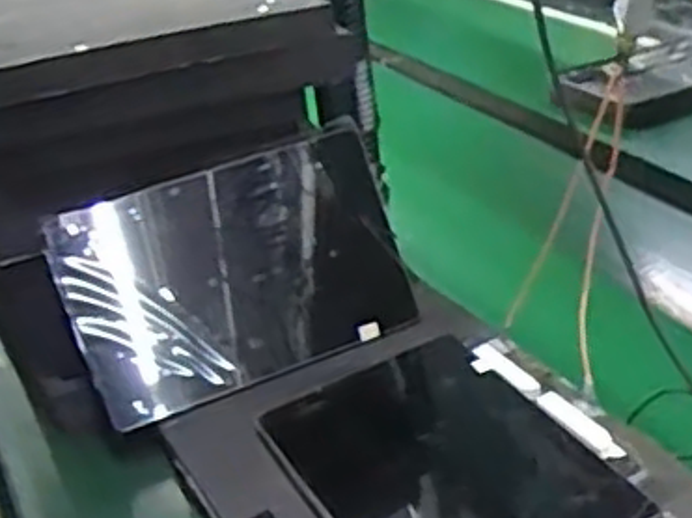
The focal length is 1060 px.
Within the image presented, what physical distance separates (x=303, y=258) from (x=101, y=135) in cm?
72.8

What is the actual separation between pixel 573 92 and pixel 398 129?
0.23 m

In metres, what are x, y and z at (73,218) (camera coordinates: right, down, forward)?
(-0.188, -0.028, 0.747)

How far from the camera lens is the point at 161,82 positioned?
70.6 centimetres

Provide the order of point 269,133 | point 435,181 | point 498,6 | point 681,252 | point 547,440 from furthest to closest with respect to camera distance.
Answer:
point 498,6 > point 435,181 > point 681,252 > point 269,133 > point 547,440

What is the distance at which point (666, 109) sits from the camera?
1.27 m

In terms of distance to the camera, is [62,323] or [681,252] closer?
[62,323]

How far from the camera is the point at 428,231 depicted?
110.2cm

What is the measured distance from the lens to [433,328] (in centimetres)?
80.7

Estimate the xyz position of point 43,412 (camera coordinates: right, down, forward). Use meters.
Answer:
(-0.227, 0.116, 0.810)

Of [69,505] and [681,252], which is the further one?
[681,252]

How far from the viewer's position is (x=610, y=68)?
4.472 feet

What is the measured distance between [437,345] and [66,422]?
28.3 centimetres

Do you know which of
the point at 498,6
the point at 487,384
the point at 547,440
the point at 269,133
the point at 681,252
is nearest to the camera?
the point at 547,440

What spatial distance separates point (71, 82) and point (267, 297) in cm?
82.4

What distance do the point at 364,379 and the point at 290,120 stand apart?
0.673ft

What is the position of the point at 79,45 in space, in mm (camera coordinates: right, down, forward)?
(-169, -135, 688)

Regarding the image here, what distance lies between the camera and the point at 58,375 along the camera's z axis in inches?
31.12

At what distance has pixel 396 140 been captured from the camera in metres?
1.23

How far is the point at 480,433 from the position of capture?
69.2 centimetres

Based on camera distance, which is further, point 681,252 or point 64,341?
point 681,252

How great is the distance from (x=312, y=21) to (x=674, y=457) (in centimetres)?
39.2

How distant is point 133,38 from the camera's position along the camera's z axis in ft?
2.30
